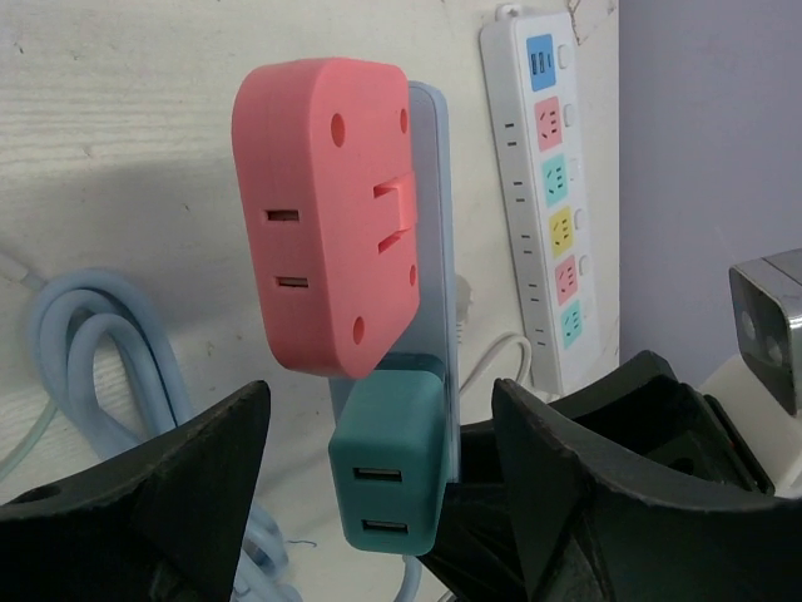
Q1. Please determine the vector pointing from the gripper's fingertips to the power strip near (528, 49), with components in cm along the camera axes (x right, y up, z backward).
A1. [8.8, 19.6, -17.8]

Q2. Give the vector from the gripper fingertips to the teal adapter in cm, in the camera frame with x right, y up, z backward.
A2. [0.3, -1.1, 2.7]

